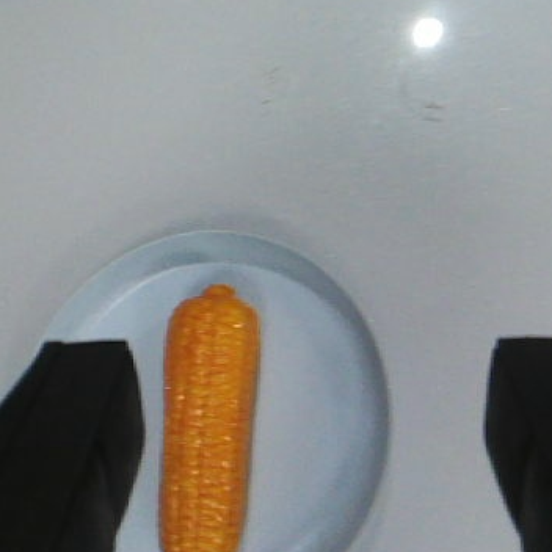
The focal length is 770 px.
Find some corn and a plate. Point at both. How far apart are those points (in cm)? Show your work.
Corn: at (214, 341), depth ~ 35.2 cm
Plate: at (322, 421), depth ~ 37.6 cm
Offset across the image ~ 6.6 cm
Depth offset = 37.6 - 35.2 = 2.4 cm
Straight-line distance = sqrt(offset across the image**2 + depth offset**2) = sqrt(6.6**2 + 2.4**2) = 7.0 cm
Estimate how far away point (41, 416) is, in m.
0.094
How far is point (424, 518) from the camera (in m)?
0.360
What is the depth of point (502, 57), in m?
0.416
